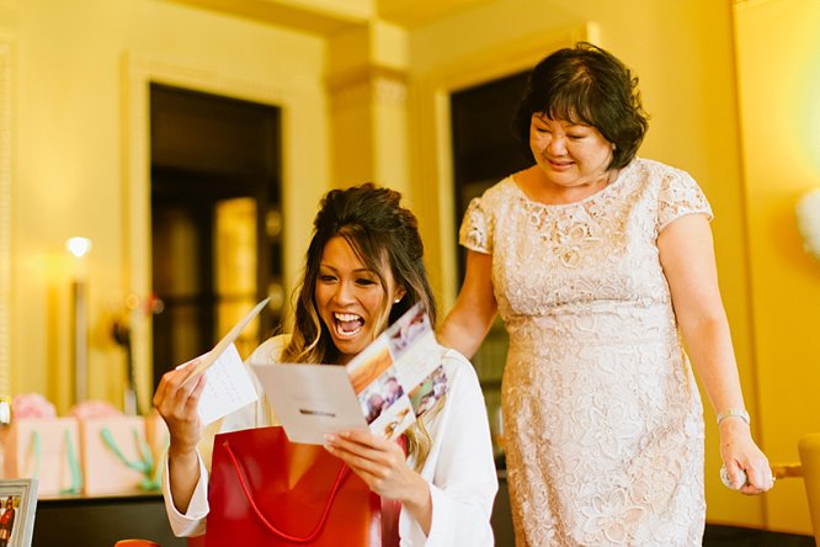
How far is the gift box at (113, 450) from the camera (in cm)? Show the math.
Opposite edges: (118, 415), (118, 496)
Actual size: about 24.6 cm
Size in the image = 496 - 415 = 81 px
Focal length: about 1090 px
Distance = focal length * actual size / size in the image = 1090 * 24.6 / 81 = 331.0 cm
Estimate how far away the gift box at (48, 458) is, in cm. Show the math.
Opposite edges: (43, 419), (43, 498)
Actual size: about 23.6 cm
Size in the image = 498 - 419 = 79 px
Distance = focal length * actual size / size in the image = 1090 * 23.6 / 79 = 325.6 cm
